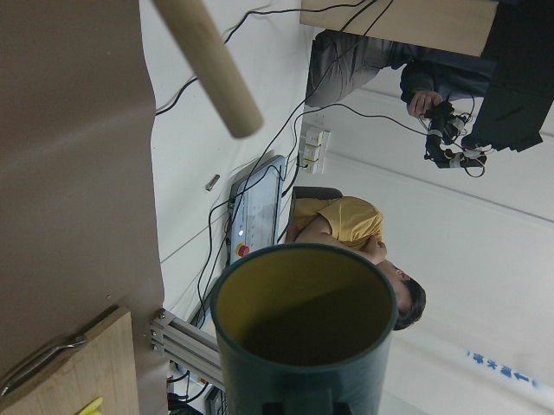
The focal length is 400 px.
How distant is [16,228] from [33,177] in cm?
4.7

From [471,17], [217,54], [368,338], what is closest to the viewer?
[217,54]

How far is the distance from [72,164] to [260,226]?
686mm

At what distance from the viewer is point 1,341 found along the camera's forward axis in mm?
371

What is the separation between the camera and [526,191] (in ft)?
6.702

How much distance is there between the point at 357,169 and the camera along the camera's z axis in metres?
2.483

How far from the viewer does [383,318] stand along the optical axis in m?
0.156

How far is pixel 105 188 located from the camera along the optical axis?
0.422 meters

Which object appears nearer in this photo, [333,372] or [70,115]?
[333,372]

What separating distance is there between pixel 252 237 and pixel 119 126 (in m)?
0.636

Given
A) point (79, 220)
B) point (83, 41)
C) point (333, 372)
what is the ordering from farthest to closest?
point (79, 220), point (83, 41), point (333, 372)

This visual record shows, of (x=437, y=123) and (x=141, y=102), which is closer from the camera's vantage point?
(x=141, y=102)

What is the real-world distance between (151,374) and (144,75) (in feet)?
1.492

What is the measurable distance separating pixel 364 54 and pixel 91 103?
3.203 ft

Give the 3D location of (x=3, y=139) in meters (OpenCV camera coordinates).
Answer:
(-0.212, -0.055, 0.310)

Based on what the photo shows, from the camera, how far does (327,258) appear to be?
182mm

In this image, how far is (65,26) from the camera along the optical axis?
0.325m

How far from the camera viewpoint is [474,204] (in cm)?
220.5

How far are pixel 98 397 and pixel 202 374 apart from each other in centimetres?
13.8

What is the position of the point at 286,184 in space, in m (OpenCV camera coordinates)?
(0.028, -0.074, 1.173)

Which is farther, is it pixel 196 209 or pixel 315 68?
pixel 315 68

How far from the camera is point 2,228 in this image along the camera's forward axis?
335mm

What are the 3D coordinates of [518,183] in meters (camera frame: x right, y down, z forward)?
(1.232, -0.134, 2.051)
